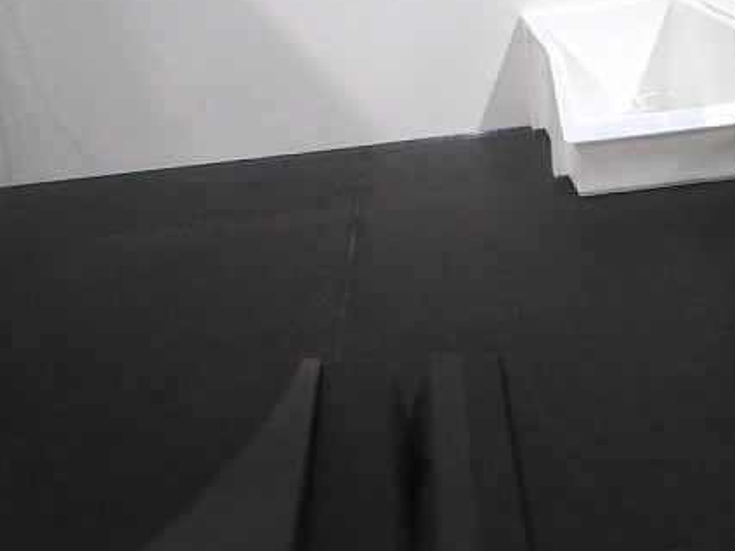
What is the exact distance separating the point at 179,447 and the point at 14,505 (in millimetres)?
77

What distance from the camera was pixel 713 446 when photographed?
1.249 ft

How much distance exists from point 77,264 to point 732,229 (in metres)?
0.485

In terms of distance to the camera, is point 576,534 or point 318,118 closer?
point 576,534

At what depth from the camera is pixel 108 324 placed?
22.84 inches

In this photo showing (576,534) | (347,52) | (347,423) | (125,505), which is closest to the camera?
(576,534)

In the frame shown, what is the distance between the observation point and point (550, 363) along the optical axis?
0.459m

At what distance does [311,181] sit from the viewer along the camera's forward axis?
0.782 m

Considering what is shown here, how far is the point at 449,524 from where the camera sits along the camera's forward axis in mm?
84

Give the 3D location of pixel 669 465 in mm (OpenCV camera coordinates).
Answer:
(131, 82, 375)

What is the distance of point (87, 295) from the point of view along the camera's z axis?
629 millimetres

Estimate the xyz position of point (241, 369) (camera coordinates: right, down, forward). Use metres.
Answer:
(-0.072, 0.054, 0.504)

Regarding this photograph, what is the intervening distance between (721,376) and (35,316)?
44.5 cm

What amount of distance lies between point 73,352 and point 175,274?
106 mm

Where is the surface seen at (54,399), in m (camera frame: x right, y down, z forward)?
(-0.177, 0.069, 0.507)

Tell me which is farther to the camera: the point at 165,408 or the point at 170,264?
the point at 170,264

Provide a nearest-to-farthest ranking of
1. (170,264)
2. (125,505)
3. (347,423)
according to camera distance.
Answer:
(347,423)
(125,505)
(170,264)

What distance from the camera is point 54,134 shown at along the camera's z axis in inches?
34.29

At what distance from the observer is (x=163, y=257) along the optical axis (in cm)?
66.9

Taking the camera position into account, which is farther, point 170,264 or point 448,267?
point 170,264

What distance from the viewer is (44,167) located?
88.7 cm

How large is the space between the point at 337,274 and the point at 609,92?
38.0 centimetres

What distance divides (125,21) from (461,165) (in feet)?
1.157
